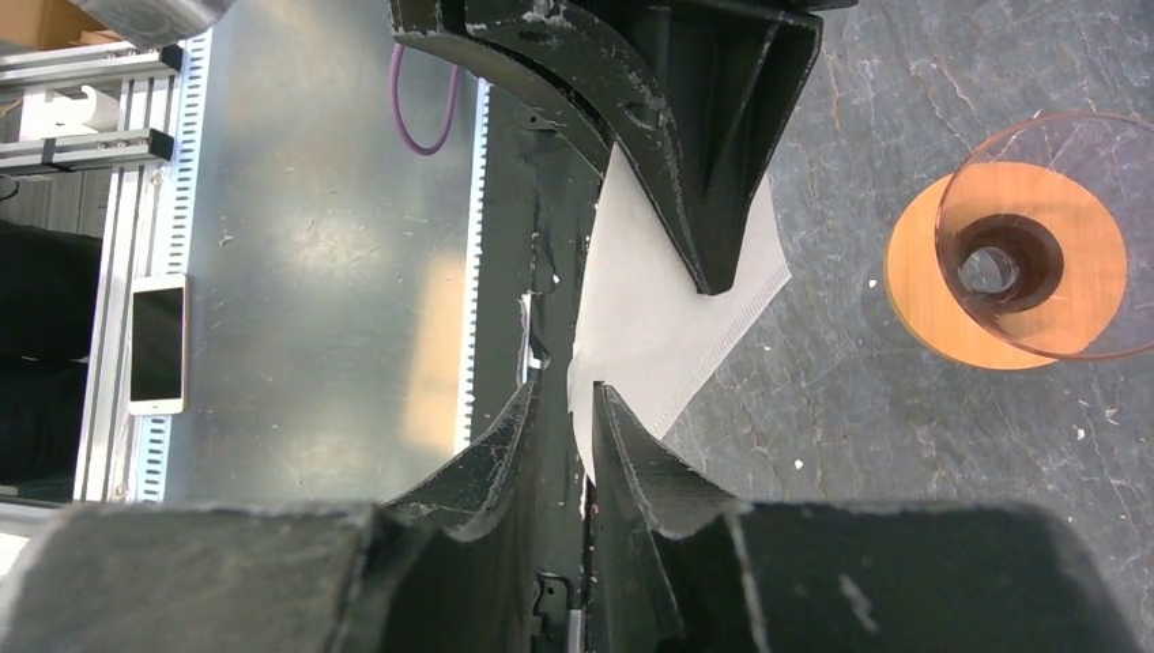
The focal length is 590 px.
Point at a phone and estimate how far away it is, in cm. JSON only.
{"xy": [158, 347], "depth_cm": 64.4}
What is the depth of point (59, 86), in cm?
71.9
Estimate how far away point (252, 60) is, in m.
0.661
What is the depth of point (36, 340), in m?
0.767
